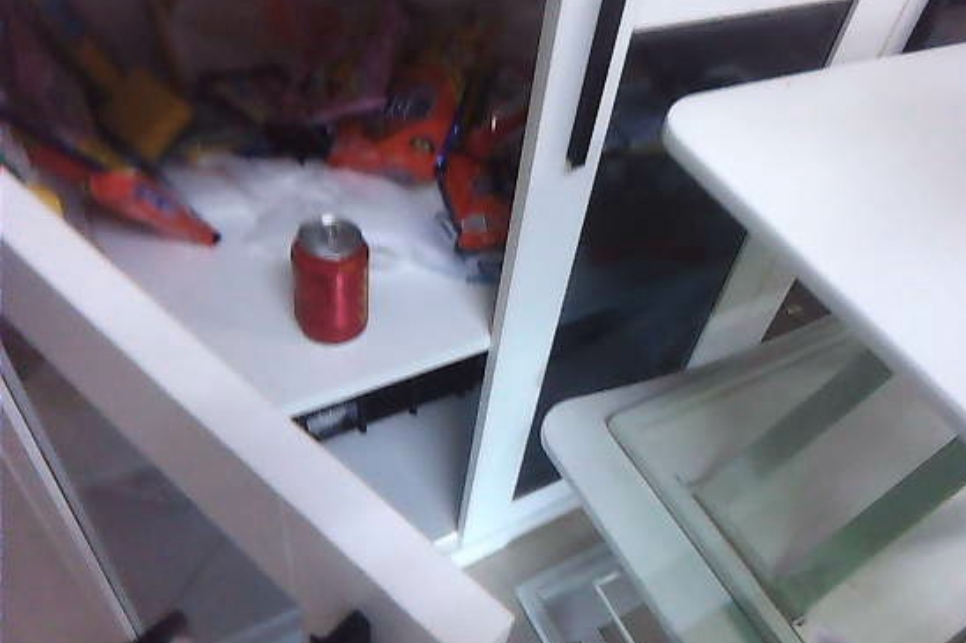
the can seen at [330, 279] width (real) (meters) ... 0.06
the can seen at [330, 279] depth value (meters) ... 0.69
